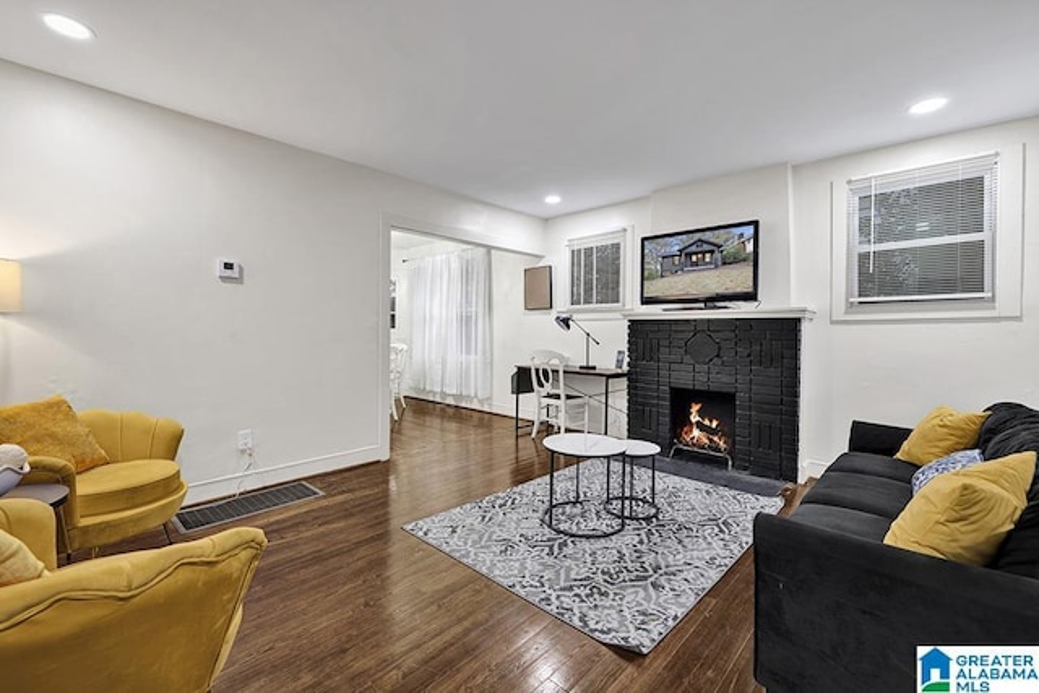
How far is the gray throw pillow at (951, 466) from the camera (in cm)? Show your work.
Edge pixels: (911, 485), (981, 450)
Actual span ≈ 35.5 cm
Span in the image = √((981 − 911)² + (485 − 450)²) = 78 px
Focal length ≈ 460 px
Depth = focal length × actual span ÷ span in the image = 460 × 35.5 ÷ 78 = 209.4 cm
